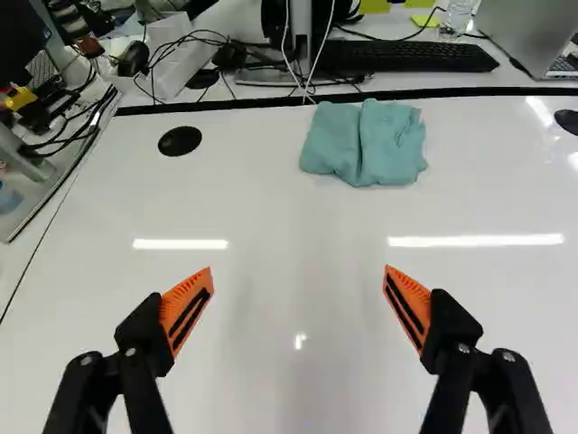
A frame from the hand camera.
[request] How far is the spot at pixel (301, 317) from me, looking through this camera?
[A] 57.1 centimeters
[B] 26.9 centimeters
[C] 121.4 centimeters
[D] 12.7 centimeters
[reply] B
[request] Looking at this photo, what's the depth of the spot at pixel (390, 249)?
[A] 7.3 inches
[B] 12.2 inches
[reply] B
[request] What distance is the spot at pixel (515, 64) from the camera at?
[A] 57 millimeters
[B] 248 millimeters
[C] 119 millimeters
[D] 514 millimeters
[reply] D
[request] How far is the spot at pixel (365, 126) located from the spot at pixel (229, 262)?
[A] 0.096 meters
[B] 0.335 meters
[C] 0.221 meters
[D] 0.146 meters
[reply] B
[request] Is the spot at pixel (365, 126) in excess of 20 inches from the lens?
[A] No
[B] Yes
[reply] A
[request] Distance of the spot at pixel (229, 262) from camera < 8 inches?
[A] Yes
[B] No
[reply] B
